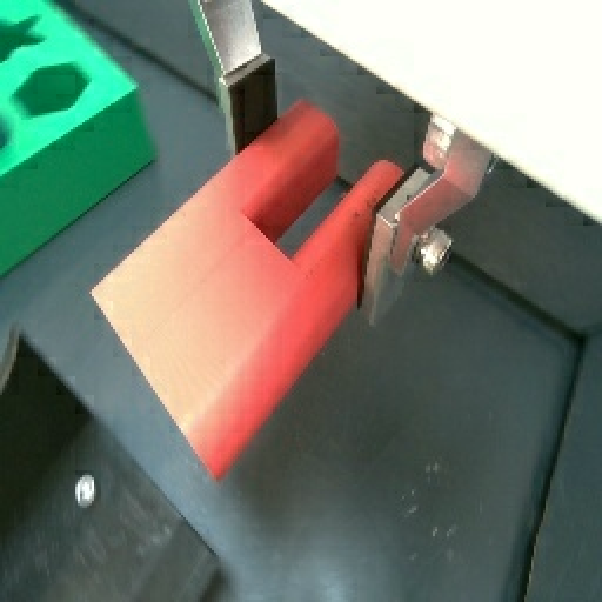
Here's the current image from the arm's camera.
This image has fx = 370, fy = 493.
### From where the camera is, is the spot at pixel x=259, y=400 the more distant one compared to the spot at pixel x=104, y=483? True or false?
False

### depth from camera for the spot at pixel x=179, y=144
(in cm)
Its depth is about 31.5 cm.

### From this vantage point, how far off is the spot at pixel x=426, y=419? (in cm)
21.5 cm, roughly.

### how far between the spot at pixel x=483, y=52 and the spot at pixel x=88, y=518
(in cm)
They're about 21.5 cm apart.

### So how far away from us is the spot at pixel x=483, y=52 in this picture? (in cm)
Estimated at 6.2 cm.

### Could you figure out which of the spot at pixel x=88, y=518 and the spot at pixel x=241, y=41 is farther away?
The spot at pixel x=88, y=518 is farther.

